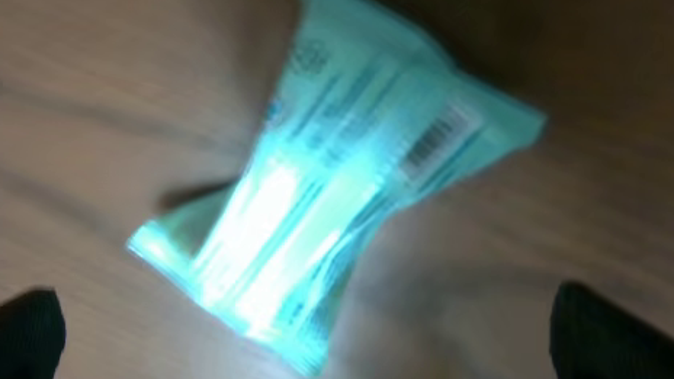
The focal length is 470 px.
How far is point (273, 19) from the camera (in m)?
0.165
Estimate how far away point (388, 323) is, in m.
0.189
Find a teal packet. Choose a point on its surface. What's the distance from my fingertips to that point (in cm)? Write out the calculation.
Where the fingertips would meet: at (279, 317), depth ≈ 9.5 cm
Teal packet: at (387, 125), depth ≈ 13.6 cm
Ahead = object depth - fingertip depth = 13.6 - 9.5 = 4.1 cm
Right of the fingertips ≈ 3.0 cm
Down from the fingertips ≈ -4.1 cm
Total distance = sqrt(ahead^2 + right^2 + down^2) = sqrt(4.1^2 + 3.0^2 + (-4.1)^2) = 6.5 cm
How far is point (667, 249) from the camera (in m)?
0.163
